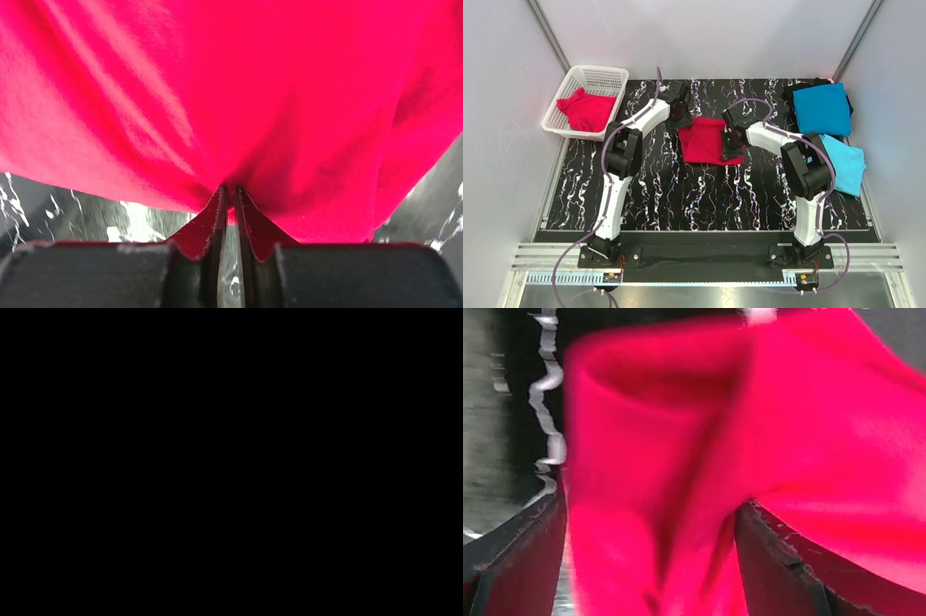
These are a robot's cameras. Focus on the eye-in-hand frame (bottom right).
Input: Can you see if the red t-shirt at (852, 453) is left of the fingertips?
Output: Nope
Input: how far forward along the gripper's pointing direction is the red t-shirt at (852, 453) relative to the finger tips
In millimeters, please. No need to be exact.
Output: 15 millimeters
